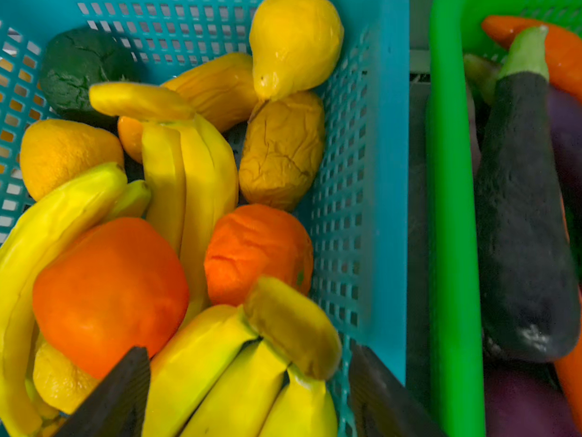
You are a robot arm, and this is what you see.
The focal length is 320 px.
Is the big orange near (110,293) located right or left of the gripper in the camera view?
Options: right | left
left
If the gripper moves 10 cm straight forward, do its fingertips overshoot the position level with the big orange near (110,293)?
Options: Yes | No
Yes
